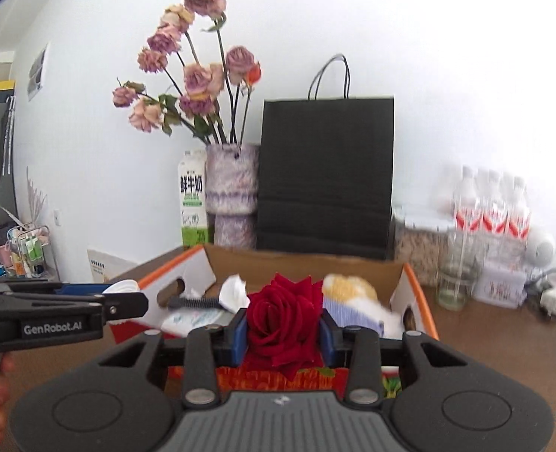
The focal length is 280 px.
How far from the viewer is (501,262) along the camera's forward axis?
0.391 meters

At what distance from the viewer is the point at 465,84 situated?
16.69 inches

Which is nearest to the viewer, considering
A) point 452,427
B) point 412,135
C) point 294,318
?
point 452,427

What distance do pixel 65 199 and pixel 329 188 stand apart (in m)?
1.353

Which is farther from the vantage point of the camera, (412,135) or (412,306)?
(412,135)

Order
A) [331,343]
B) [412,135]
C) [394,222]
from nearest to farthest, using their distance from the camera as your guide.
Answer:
[331,343] → [394,222] → [412,135]

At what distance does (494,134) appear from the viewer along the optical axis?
421mm

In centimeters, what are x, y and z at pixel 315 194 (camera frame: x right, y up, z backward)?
(6.8, 5.9, -50.2)

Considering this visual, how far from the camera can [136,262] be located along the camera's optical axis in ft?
3.111

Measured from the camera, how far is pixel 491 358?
0.799ft

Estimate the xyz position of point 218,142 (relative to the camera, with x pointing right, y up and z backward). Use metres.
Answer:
(-0.123, 0.174, -0.553)

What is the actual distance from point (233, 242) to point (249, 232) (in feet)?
0.138

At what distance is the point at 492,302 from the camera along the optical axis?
0.368 meters

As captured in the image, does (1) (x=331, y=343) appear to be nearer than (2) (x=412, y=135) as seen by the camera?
Yes

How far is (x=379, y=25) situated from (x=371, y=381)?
66.1 centimetres

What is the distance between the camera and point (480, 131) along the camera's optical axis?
1.427 feet

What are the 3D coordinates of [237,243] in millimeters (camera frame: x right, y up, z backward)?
(-89, -38, -604)

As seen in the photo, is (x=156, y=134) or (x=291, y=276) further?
(x=156, y=134)

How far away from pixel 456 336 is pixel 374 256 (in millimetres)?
208

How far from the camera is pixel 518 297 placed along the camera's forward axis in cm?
33.7

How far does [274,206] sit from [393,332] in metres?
0.345

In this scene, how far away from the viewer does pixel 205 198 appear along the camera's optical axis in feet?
2.067

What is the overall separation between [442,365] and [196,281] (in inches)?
15.53
